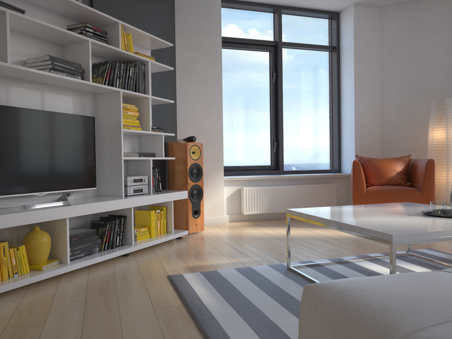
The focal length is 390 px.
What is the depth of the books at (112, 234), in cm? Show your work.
Edge pixels: (108, 217), (112, 248)
True size ≈ 27.1 cm
Size in pixels = √((112 - 108)² + (248 - 217)²) = 31 px
Depth = focal length × true size / size in pixels = 390 × 27.1 / 31 = 340.9 cm
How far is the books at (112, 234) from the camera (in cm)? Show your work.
Edge pixels: (108, 216), (113, 248)
True size ≈ 27.8 cm
Size in pixels = √((113 - 108)² + (248 - 216)²) = 32 px
Depth = focal length × true size / size in pixels = 390 × 27.8 / 32 = 338.8 cm
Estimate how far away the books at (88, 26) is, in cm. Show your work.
Edge pixels: (66, 25), (107, 32)
True size ≈ 34.7 cm
Size in pixels = √((107 - 66)² + (32 - 25)²) = 42 px
Depth = focal length × true size / size in pixels = 390 × 34.7 / 42 = 322.2 cm
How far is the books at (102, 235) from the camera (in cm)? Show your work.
Edge pixels: (105, 221), (100, 250)
True size ≈ 25.3 cm
Size in pixels = √((105 - 100)² + (250 - 221)²) = 29 px
Depth = focal length × true size / size in pixels = 390 × 25.3 / 29 = 340.2 cm
